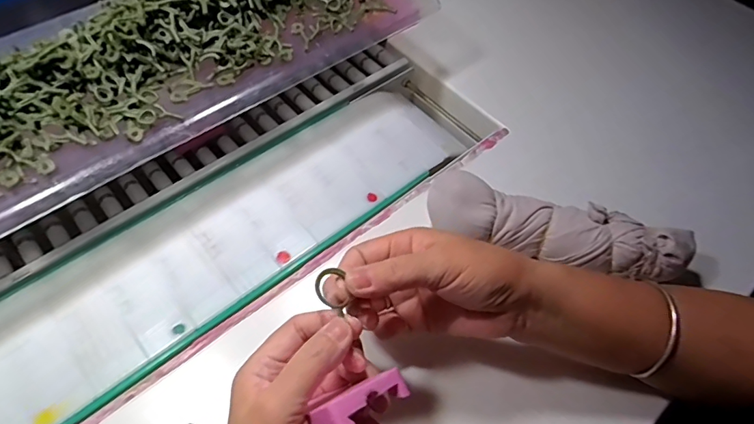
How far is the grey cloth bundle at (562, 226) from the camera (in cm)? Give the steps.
Opposite edges: (427, 196), (691, 261)
Real size ≈ 22.4 cm
Size in the image = √((691 − 427)² + (261 − 196)²) = 272 px
Focal length ≈ 470 px
Distance from the camera = focal length × real size ÷ size in the image = 470 × 22.4 ÷ 272 = 38.7 cm
